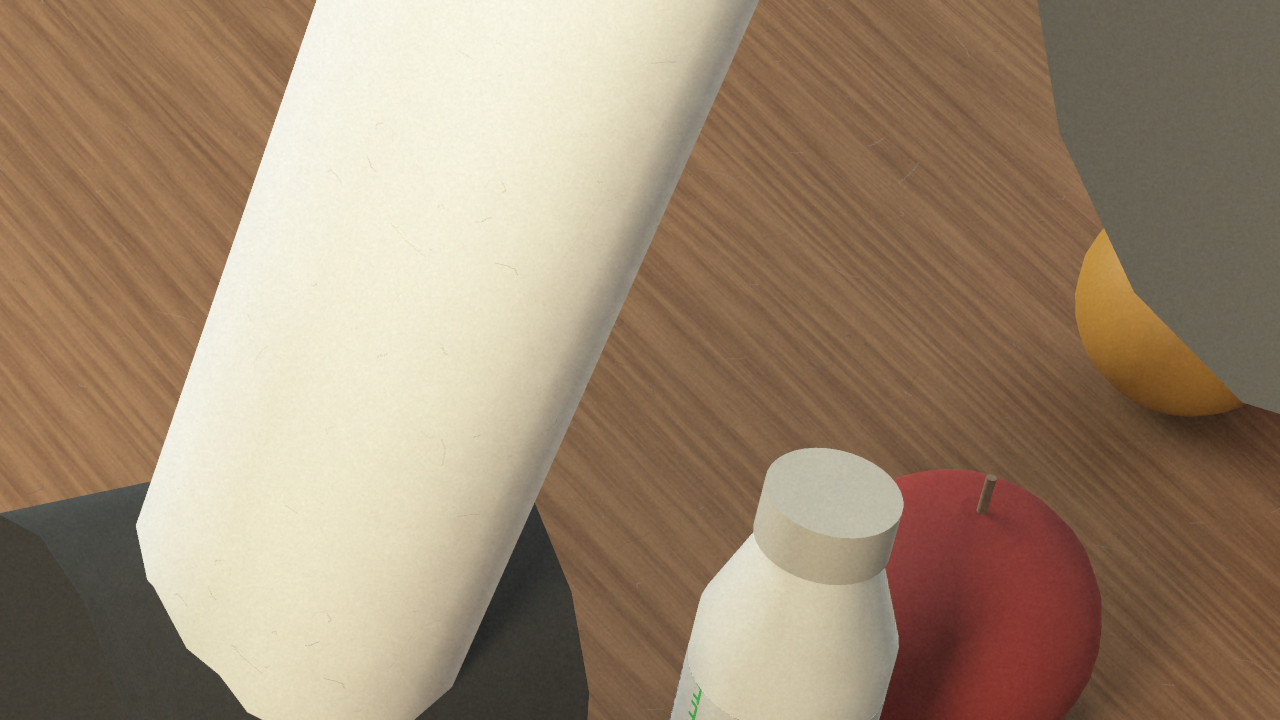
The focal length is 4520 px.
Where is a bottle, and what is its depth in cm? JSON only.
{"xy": [801, 601], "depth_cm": 95.9}
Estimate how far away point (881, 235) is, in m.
1.259
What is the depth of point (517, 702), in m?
0.906
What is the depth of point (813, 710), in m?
0.968
